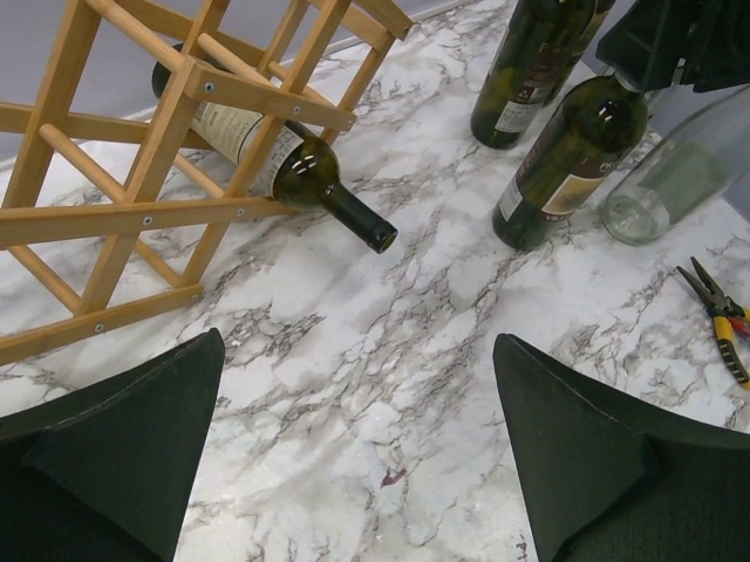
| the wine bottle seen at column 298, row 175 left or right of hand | left |
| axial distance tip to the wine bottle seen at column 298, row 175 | 10.6 inches |
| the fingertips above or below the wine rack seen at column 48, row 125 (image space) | below |
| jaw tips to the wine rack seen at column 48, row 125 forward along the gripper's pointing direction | 9.0 inches |
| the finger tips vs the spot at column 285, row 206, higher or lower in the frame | lower |
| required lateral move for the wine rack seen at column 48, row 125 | left |
